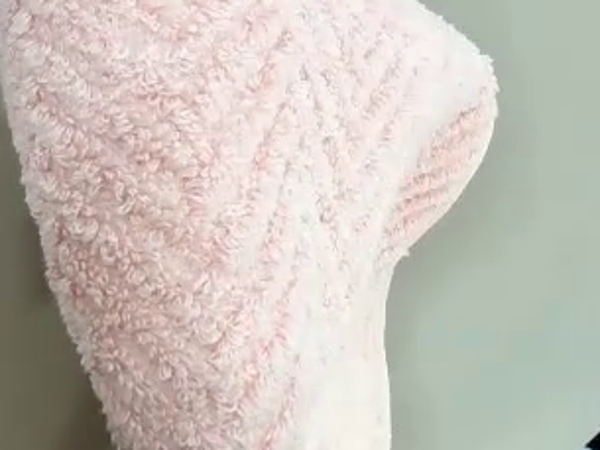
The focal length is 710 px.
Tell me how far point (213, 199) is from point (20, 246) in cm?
12.5

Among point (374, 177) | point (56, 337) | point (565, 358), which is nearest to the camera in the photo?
point (374, 177)

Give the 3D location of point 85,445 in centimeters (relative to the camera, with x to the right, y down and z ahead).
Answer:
(-7.4, 7.6, 23.2)

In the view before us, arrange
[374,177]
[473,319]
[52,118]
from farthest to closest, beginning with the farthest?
[473,319] > [374,177] > [52,118]

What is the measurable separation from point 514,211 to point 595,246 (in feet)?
0.589

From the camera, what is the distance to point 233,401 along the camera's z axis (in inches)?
4.20

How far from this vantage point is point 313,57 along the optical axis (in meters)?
0.120

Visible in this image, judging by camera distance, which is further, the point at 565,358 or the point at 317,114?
the point at 565,358

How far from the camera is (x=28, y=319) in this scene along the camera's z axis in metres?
0.212

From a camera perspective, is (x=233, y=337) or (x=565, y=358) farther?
(x=565, y=358)

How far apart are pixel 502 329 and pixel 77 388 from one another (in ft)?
1.042

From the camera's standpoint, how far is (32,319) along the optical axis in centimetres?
21.4

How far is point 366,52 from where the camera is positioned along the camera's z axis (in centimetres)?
13.1

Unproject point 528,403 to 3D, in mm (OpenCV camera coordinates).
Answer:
(178, 134, 521)

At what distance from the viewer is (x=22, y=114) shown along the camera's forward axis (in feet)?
0.343

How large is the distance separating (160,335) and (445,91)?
0.273ft

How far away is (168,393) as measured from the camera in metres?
0.105

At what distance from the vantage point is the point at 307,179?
0.117 meters

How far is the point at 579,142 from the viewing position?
21.06 inches

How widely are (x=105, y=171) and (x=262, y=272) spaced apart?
0.029m

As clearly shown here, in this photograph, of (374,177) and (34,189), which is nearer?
(34,189)

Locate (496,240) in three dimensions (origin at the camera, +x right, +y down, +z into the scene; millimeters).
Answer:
(124, 9, 440)

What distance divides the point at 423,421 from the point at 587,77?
0.315 metres
